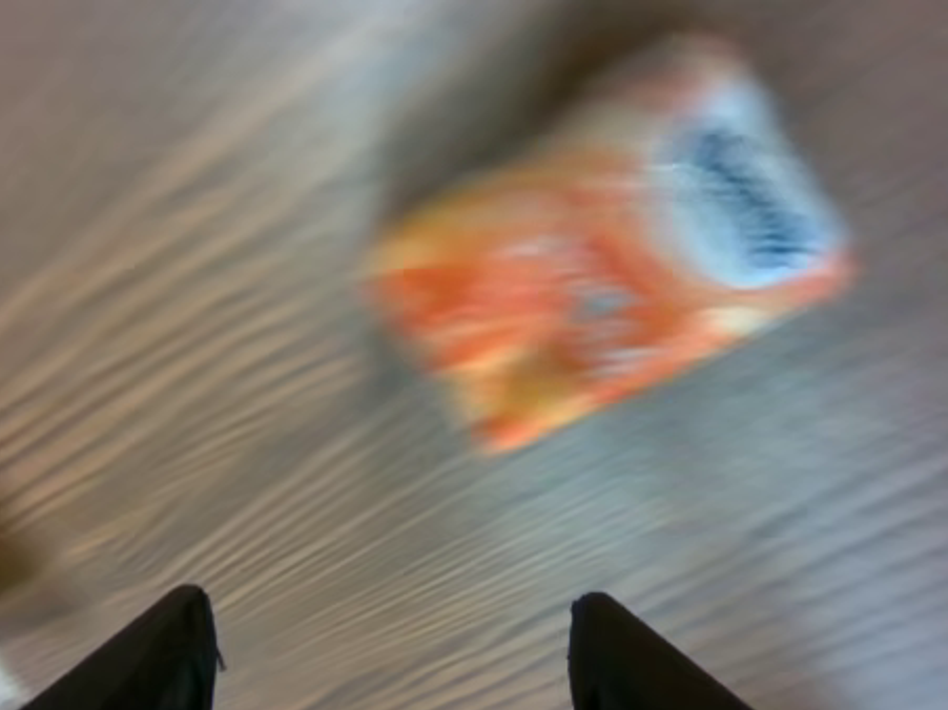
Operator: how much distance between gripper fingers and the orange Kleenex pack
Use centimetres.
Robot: 7.9cm.
